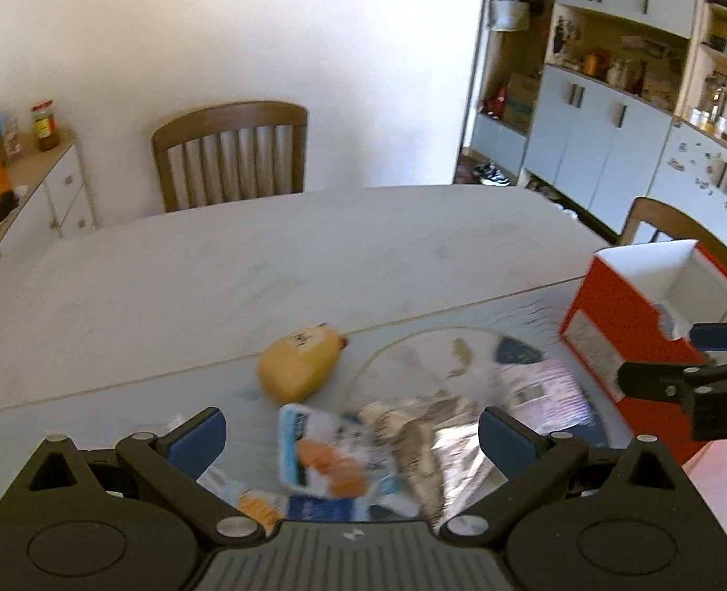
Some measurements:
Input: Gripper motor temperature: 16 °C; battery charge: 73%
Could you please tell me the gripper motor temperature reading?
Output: 16 °C
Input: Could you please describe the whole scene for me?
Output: A large table stands in a room with pale walls, with a rounded tan object and several packets lying on its near side and a red and white box at the right. A chair with a slatted back is on the far side, and white cabinets and shelves are in the background. Dark gripper parts with blue pads show along the bottom of the view.
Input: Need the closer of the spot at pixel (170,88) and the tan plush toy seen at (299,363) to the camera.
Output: The tan plush toy seen at (299,363)
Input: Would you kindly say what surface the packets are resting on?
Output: They are resting on a light grey tabletop.
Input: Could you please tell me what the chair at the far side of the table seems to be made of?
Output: Brown wood
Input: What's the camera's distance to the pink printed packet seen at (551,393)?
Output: Around 11.1 inches
